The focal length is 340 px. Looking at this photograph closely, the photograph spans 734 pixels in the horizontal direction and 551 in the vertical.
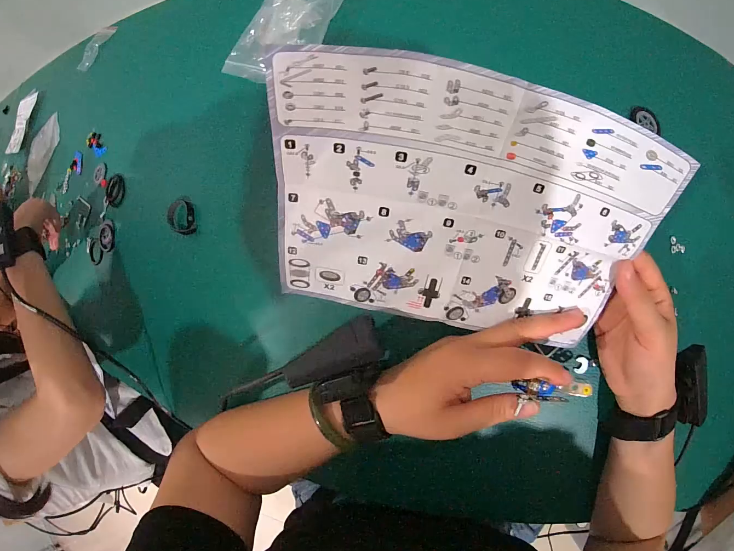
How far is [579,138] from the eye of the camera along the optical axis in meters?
0.131

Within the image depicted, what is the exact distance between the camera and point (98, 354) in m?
0.349

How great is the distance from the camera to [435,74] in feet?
0.407

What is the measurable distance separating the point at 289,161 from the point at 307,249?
6.1 centimetres

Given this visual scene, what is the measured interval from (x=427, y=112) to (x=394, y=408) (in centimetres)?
17.8

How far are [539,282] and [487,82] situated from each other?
0.134 meters

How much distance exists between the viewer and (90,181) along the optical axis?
0.368m

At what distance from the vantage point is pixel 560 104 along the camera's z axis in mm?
120

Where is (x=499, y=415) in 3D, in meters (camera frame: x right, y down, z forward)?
(0.084, 0.090, 0.191)

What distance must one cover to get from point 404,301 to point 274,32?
305mm

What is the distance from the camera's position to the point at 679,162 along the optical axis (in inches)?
4.49

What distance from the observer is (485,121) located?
0.137 metres

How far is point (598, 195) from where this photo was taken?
15.1cm

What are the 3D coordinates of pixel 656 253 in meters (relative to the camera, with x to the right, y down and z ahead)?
(0.269, -0.017, 0.227)

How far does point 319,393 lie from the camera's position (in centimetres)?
22.3

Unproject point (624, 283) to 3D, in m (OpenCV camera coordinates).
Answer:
(0.169, 0.007, 0.174)
